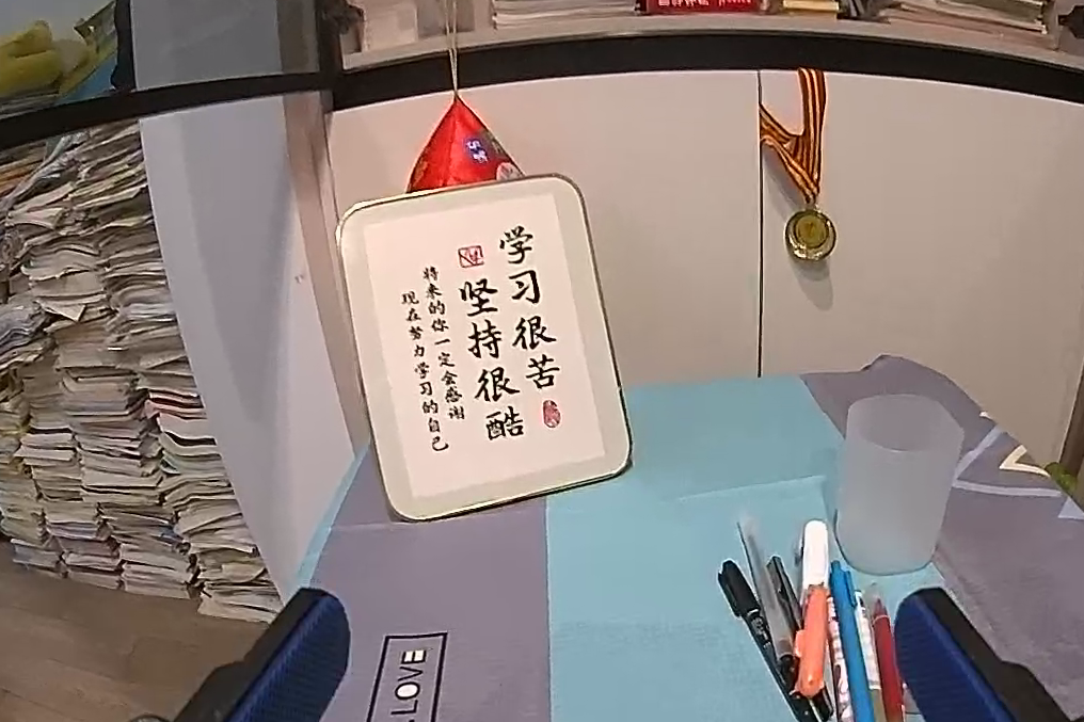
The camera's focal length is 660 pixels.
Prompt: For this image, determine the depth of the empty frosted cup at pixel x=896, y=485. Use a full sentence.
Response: Relative to the camera, the empty frosted cup at pixel x=896, y=485 sits at a depth of 0.358 m.

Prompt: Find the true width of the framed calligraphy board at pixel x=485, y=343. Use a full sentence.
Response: The breadth of the framed calligraphy board at pixel x=485, y=343 is about 0.188 m.

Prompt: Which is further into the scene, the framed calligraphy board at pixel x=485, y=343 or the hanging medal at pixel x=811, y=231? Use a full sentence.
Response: Of the framed calligraphy board at pixel x=485, y=343 and the hanging medal at pixel x=811, y=231, the one sitting further away is the hanging medal.

